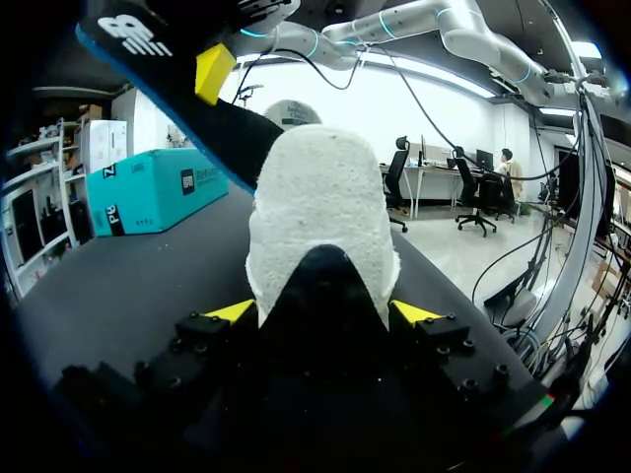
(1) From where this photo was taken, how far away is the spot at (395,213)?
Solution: Looks like 2939mm.
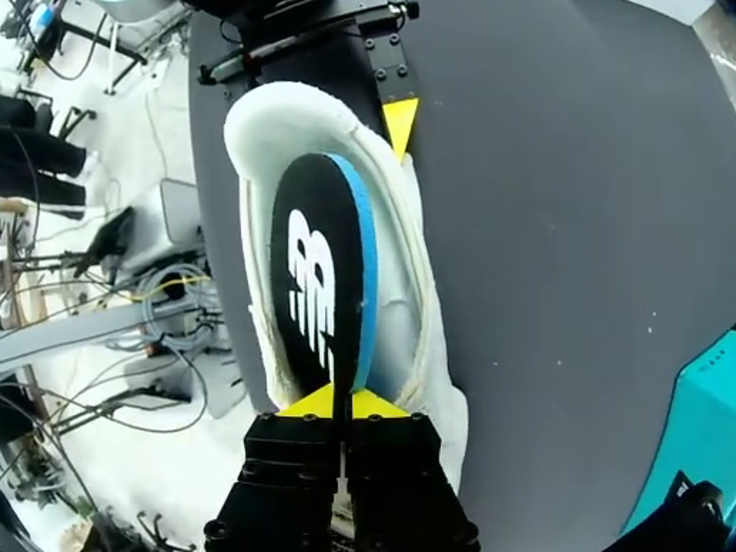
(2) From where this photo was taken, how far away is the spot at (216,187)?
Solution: Looks like 217mm.
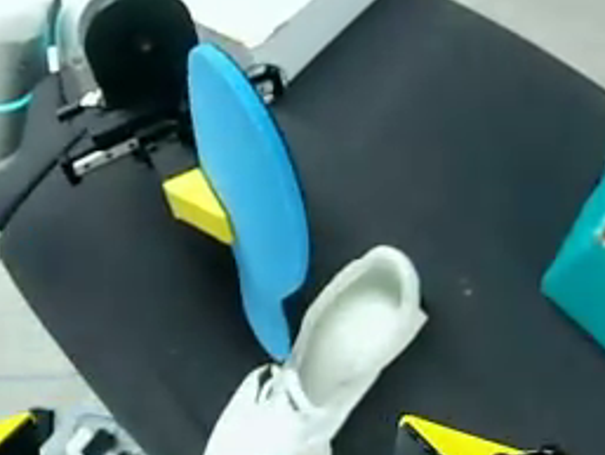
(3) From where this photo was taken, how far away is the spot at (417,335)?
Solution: Looks like 495mm.
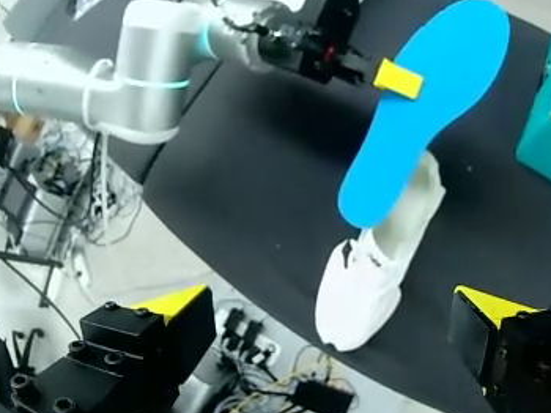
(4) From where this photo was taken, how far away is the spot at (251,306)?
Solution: Looks like 1187mm.
